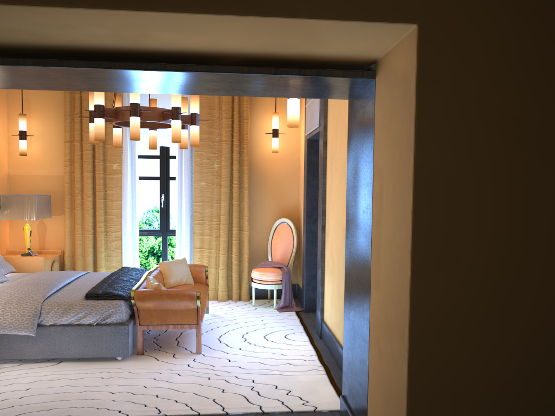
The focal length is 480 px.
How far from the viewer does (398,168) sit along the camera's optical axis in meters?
2.13

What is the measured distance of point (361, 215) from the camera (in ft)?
8.95

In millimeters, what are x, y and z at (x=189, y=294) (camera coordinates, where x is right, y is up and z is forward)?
(-793, -691, 4352)

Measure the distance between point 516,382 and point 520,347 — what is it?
0.50 ft

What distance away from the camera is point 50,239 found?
6471 mm

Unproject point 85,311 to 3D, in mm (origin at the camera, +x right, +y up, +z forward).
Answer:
(-1663, -813, 4170)

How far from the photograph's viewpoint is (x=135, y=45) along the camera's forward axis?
2.25 m

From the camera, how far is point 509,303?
203 centimetres

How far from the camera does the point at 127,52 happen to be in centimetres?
236

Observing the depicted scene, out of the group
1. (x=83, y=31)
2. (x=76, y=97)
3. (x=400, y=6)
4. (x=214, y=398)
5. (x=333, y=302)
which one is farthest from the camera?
(x=76, y=97)

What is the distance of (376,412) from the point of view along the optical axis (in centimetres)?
241

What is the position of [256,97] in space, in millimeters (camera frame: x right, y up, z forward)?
(-295, 1658, 6617)

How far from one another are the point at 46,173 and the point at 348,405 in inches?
205

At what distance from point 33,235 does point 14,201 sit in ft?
2.75

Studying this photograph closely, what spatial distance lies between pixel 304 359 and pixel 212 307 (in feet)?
7.07

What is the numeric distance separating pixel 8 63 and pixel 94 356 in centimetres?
272

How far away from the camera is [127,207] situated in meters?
6.39

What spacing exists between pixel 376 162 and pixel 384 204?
0.26 meters

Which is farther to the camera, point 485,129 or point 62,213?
point 62,213

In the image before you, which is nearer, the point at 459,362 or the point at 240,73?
the point at 459,362

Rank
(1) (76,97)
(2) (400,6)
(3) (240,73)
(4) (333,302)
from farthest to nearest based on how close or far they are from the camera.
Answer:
1. (1) (76,97)
2. (4) (333,302)
3. (3) (240,73)
4. (2) (400,6)

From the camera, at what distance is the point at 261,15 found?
186cm

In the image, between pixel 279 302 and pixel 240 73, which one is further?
pixel 279 302
